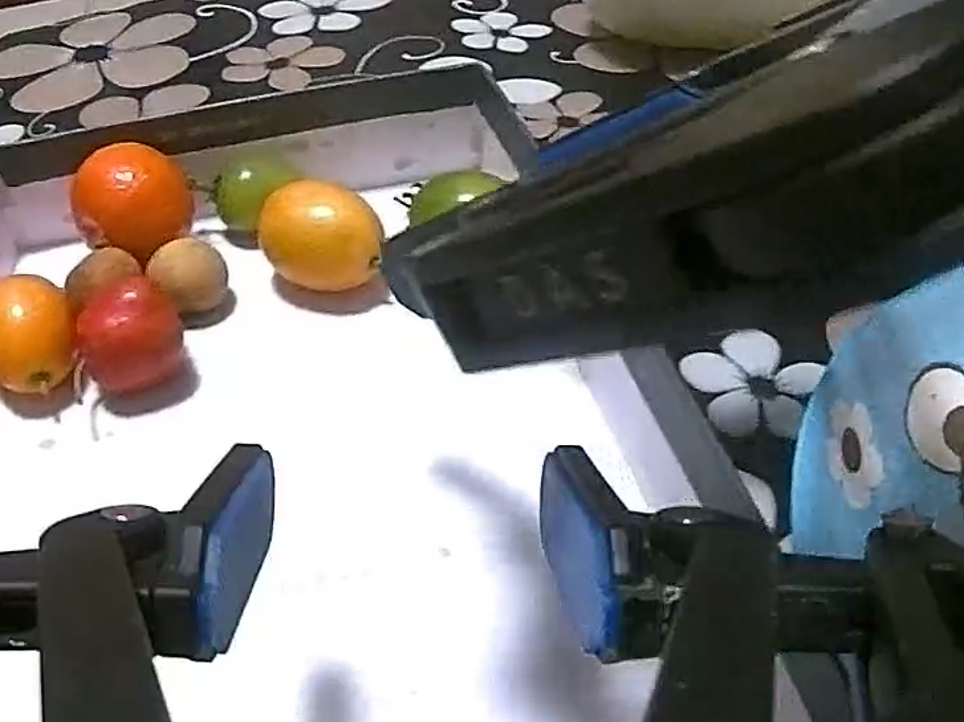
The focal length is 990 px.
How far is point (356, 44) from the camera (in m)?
0.460
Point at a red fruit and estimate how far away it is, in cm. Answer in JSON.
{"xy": [127, 335], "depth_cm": 26.0}
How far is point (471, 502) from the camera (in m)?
0.241
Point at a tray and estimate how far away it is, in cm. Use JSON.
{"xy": [407, 606], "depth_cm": 21.7}
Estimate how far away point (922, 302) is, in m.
0.246
